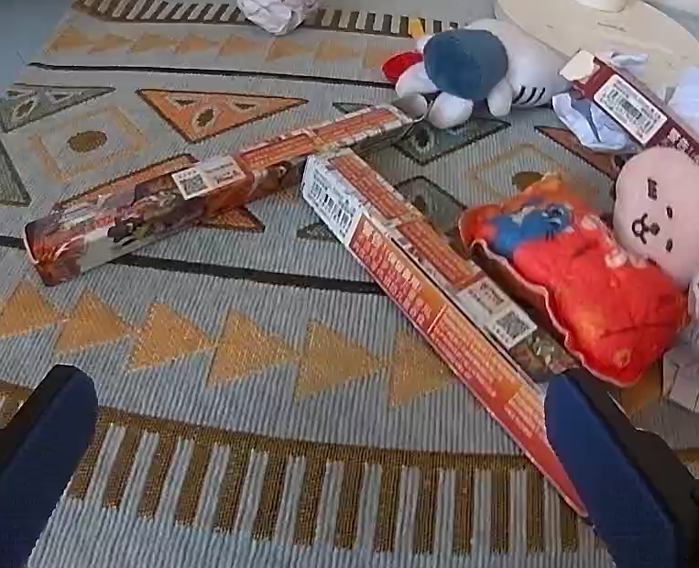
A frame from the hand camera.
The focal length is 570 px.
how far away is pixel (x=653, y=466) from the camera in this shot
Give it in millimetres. 77
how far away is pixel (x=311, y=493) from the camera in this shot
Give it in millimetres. 147
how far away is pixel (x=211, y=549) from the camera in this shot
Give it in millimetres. 134
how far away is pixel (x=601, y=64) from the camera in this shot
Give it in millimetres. 212
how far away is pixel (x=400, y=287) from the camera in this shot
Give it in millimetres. 182
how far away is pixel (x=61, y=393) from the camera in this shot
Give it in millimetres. 92
